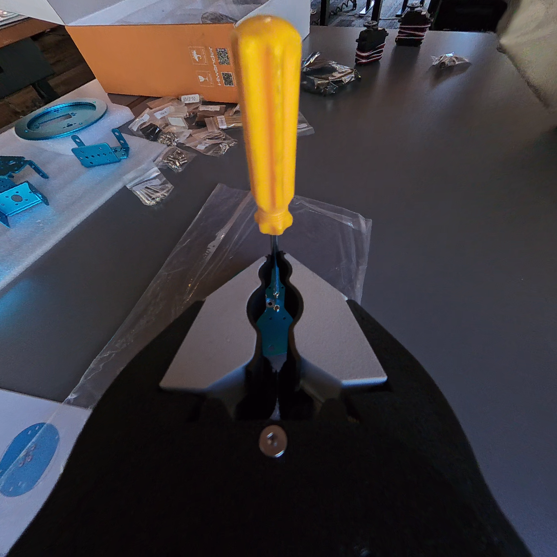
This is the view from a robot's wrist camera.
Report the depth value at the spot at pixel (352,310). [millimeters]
That's 91 mm.

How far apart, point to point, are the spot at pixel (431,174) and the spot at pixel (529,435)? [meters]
I get 0.232 m.

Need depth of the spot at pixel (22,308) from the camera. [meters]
Somewhere near 0.200 m.

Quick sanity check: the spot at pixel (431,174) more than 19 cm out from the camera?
Yep

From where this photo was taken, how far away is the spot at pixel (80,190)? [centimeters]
The camera is 27.2 cm from the spot at pixel (80,190).

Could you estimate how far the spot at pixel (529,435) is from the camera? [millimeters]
The camera is 133 mm from the spot at pixel (529,435).

